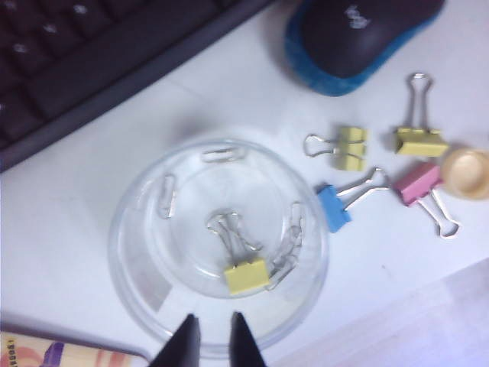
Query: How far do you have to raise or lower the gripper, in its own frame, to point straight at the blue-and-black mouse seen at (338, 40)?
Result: up by 5.8 centimetres
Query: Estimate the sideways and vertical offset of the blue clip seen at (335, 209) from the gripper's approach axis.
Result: right by 5.8 centimetres, down by 3.4 centimetres
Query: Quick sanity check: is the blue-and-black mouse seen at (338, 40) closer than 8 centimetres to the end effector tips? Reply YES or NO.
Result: NO
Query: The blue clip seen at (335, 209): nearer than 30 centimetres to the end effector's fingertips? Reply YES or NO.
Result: YES
